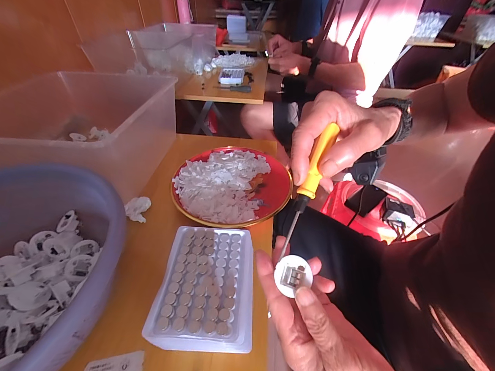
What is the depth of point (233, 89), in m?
0.787
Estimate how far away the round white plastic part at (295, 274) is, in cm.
19.5
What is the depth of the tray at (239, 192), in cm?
42.1
